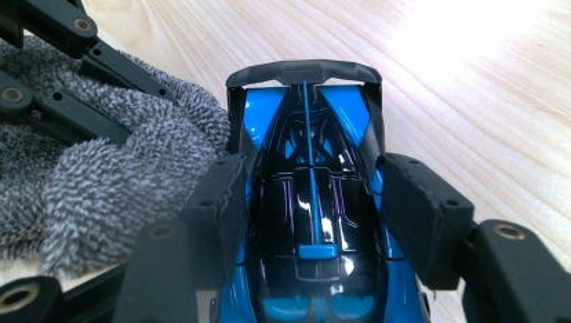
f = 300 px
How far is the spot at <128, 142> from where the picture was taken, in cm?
11.2 cm
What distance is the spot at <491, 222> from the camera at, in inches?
2.5 in
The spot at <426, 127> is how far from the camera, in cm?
15.4 cm
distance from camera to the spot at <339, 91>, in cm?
11.9 cm
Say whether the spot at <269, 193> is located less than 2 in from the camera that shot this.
no
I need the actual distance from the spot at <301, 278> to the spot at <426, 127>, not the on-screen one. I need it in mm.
112 mm
